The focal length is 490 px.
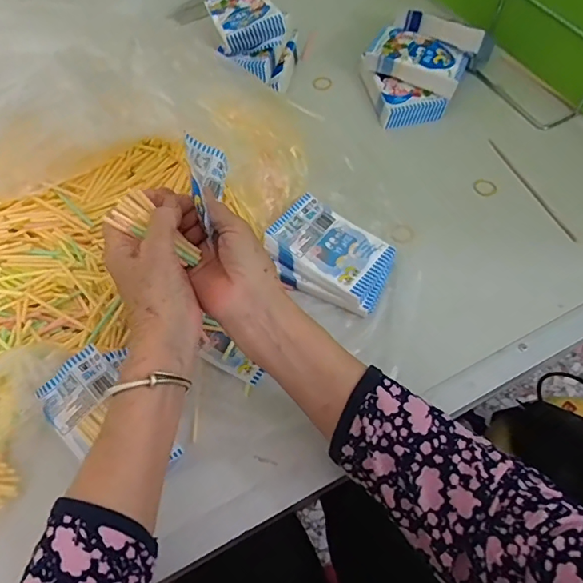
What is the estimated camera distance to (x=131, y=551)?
0.274 meters

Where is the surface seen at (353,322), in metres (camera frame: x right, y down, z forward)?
(0.055, 0.028, 0.445)

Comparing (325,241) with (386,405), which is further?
(325,241)

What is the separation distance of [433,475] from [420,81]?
0.419m

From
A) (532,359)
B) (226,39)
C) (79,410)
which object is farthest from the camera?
(226,39)

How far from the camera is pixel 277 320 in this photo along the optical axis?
35.1 centimetres

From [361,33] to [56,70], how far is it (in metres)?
0.399

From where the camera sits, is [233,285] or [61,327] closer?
[233,285]

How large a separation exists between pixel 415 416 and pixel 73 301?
31.5 centimetres

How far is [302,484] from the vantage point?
0.380 meters

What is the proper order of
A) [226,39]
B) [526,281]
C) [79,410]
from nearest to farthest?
[79,410] → [526,281] → [226,39]

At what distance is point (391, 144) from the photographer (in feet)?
1.776

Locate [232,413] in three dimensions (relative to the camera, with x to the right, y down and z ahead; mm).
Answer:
(-50, 102, 401)

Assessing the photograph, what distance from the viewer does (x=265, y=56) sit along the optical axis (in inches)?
21.78

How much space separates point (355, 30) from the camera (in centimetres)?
64.2

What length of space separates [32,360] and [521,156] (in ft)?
1.693

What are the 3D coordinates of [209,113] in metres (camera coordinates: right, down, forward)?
(-0.072, -0.156, 0.426)

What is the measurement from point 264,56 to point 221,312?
1.123 ft

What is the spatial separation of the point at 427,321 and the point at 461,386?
0.064 meters

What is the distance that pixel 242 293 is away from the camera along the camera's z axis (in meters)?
0.353

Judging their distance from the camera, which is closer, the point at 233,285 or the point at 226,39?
the point at 233,285

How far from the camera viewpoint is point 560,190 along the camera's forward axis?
508mm

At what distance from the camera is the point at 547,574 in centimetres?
26.5
